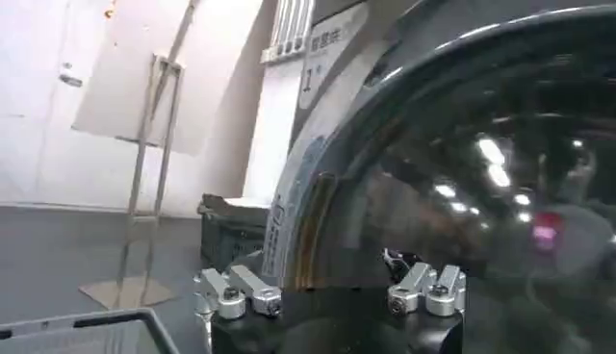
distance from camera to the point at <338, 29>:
42 centimetres
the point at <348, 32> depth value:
41 centimetres
